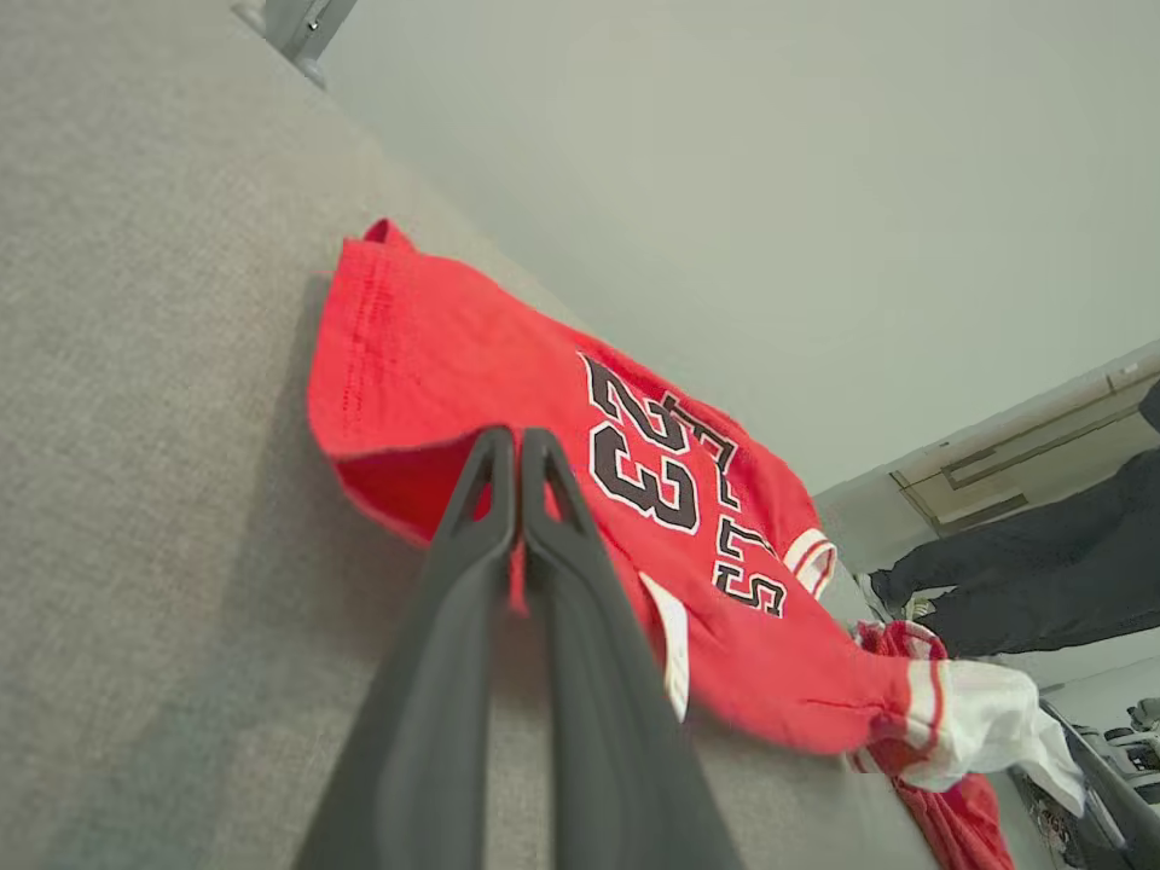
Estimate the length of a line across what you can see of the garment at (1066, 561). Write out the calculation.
Physical size: about 37.5 cm
Edge pixels: (1043, 505), (1100, 639)
Apparent size = sqrt((1100 - 1043)^2 + (639 - 505)^2) = 146 px
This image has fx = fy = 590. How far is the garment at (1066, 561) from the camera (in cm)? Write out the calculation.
Depth = focal length * physical size / apparent size = 590 * 37.5 / 146 = 151.5 cm
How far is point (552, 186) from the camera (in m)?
0.64
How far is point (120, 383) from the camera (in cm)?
14.9
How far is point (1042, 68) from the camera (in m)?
0.50
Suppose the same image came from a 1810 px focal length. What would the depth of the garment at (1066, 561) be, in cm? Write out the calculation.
Depth = focal length * physical size / apparent size = 1810 * 37.5 / 146 = 464.9 cm
